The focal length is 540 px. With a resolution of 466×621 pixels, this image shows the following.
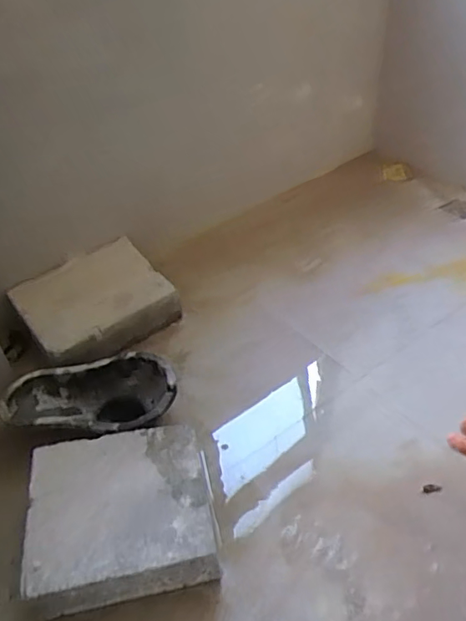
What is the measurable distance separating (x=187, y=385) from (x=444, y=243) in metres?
0.87

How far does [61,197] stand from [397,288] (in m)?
1.06

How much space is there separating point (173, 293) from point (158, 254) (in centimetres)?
23.1

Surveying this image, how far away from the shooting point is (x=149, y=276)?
4.432 ft

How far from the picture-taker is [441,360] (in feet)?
3.93

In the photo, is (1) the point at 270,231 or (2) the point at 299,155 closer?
(1) the point at 270,231

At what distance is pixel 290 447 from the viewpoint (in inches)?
41.52

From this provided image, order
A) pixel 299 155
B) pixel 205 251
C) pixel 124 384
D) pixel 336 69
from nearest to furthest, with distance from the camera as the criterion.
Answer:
1. pixel 124 384
2. pixel 205 251
3. pixel 336 69
4. pixel 299 155

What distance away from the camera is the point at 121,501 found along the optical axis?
90.1 cm

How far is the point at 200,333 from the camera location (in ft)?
4.45

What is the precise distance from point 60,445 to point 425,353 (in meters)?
0.81

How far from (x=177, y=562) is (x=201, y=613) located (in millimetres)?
101

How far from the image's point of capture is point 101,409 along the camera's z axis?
1.16 meters

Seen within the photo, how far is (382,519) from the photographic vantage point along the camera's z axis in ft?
3.13

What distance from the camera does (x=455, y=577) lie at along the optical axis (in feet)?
2.84

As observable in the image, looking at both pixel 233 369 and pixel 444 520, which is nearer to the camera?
pixel 444 520

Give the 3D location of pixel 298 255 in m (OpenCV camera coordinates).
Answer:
(0.189, -0.159, 1.548)

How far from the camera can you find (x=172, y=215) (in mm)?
1913

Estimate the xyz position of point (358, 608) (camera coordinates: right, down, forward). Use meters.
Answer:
(0.195, 0.461, 0.838)

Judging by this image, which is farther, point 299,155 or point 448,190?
point 299,155

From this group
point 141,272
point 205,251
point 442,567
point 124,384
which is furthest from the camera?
point 205,251

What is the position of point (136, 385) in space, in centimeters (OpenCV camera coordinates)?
(-21.6, 16.8, 120.0)

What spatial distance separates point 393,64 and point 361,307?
0.97m
